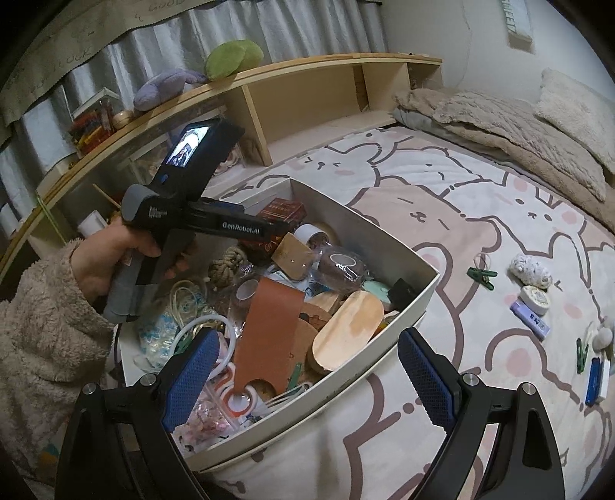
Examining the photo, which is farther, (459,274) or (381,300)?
(459,274)

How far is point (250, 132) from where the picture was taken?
1.823ft

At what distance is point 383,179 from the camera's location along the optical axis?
523mm

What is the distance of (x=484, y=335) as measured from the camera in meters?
0.239

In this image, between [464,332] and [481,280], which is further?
[481,280]

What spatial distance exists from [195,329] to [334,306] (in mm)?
151

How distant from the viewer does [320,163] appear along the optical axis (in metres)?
0.607

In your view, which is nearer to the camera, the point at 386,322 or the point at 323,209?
the point at 386,322

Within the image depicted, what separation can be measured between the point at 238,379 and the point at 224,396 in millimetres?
23

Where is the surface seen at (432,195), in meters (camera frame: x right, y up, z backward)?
(0.267, 0.151, -0.454)

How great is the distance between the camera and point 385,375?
24.1 centimetres

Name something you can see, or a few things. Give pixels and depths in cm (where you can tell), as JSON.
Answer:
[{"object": "green clip", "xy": [481, 275], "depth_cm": 29.2}, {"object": "brown leather strap", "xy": [269, 327], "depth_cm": 19.9}, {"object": "patterned ball", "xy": [532, 269]}, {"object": "wooden shelf", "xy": [308, 77], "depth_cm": 73.3}, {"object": "purple stick", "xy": [532, 321]}, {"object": "blue lighter", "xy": [594, 379]}]

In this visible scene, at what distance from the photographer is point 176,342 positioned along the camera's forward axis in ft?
0.713

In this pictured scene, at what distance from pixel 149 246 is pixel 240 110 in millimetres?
529

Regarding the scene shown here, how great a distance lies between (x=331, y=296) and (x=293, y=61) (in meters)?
0.615

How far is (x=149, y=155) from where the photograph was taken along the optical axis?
478 millimetres

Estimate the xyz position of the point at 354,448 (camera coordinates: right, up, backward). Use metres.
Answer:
(0.046, -0.189, -0.189)

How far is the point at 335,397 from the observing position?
7.88 inches
